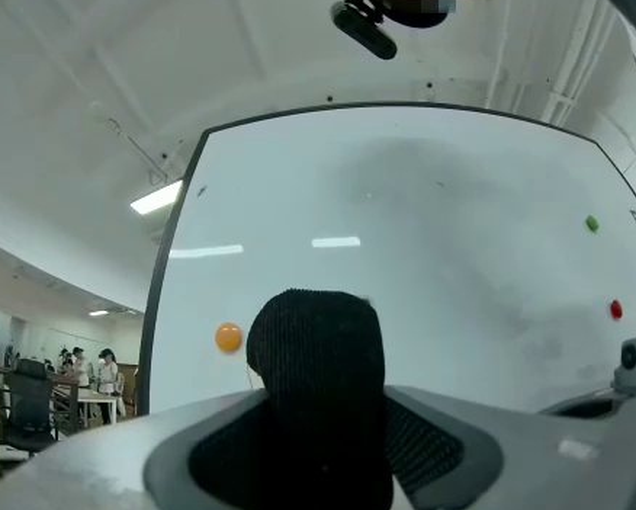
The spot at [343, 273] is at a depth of 0.25 meters.
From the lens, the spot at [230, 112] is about 2.43 meters away.
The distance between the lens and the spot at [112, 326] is 3.03 meters.
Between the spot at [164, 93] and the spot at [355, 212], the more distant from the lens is the spot at [164, 93].
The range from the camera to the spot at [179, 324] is 0.24 meters.
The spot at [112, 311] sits 3.21 meters from the camera.
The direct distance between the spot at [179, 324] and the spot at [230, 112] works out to 3.06 meters.
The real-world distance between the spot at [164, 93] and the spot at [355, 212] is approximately 3.25 meters.
